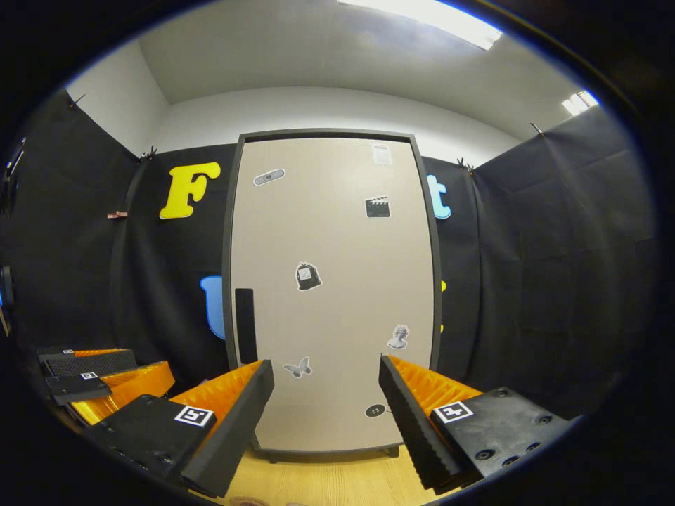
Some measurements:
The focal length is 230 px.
Question: What's the straight distance from the point at column 243, row 158 over to the point at column 154, row 201? I need it in cm. Round it. Spell it out.
Answer: eighty-four centimetres

Question: What's the straight distance from the point at column 397, row 166 over to the point at column 140, row 230? I need it in cm. Round it. Spell it out.
Answer: one hundred eleven centimetres

Question: What's the straight distance from the point at column 249, row 146 over to the point at column 273, row 269? I need it in cm. Round it. Spell it out.
Answer: twenty-eight centimetres

Question: How far is the point at column 243, row 158 from me, looking through this camera? I need it in cm. Round it. Spell it out.
Answer: thirty-seven centimetres

Question: What depth does the camera see the point at column 397, row 166 at? I need it in cm. Round it. Spell it out.
Answer: thirty-seven centimetres

Question: Work out how far the point at column 273, row 269 is from the camera's viewpoint. I need it in cm. Round it. Spell it out.
Answer: thirty-three centimetres

